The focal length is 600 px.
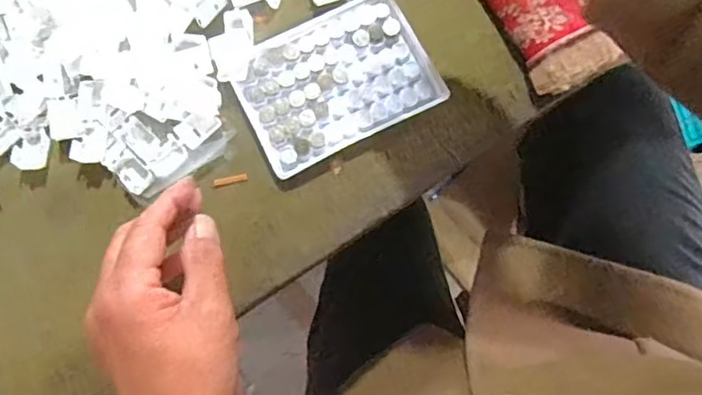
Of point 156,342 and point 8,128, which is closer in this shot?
point 156,342

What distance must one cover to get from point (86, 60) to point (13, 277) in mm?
148

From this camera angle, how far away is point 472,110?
0.403 m

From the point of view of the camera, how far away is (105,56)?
39.0 cm

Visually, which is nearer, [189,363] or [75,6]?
[189,363]

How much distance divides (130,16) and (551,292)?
0.371 metres

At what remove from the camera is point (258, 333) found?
1099 mm

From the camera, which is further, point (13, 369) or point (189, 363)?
point (13, 369)

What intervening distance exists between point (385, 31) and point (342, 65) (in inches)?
1.53

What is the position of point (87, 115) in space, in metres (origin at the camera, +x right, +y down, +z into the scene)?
(-0.175, -0.055, 0.391)

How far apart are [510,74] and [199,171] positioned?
0.225m

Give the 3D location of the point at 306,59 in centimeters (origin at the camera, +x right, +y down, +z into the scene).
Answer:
(-3.1, -9.6, 40.7)

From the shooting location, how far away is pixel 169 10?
0.403 meters

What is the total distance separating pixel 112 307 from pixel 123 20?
21.0cm

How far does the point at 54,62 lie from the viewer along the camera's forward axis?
0.390 meters

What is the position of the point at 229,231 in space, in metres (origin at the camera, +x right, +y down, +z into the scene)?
(-0.080, 0.021, 0.392)

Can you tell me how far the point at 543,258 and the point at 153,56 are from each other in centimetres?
32.7

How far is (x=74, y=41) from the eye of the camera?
0.391 metres

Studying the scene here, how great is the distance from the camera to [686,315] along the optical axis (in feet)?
1.428

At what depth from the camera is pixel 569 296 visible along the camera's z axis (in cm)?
46.6

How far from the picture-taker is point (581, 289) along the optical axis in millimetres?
463
